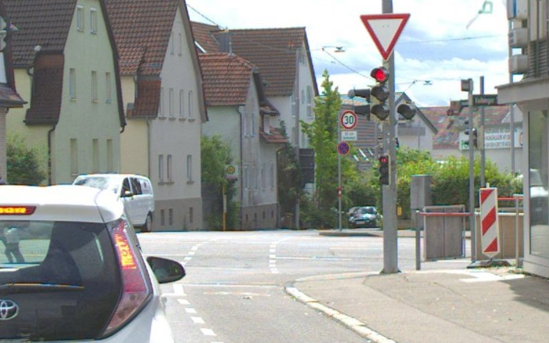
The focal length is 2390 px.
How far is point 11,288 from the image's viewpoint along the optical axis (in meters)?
10.7

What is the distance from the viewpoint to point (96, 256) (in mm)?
10798

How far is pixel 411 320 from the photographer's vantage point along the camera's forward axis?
1017 inches

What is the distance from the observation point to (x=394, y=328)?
24.7 m

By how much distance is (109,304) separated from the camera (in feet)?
35.0

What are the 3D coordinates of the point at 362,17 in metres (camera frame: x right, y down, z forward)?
(1.38, -2.39, 37.42)

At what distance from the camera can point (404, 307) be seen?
2834cm

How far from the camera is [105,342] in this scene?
10610 mm

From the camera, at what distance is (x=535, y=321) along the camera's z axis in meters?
24.8

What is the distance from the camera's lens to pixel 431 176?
71.7 meters
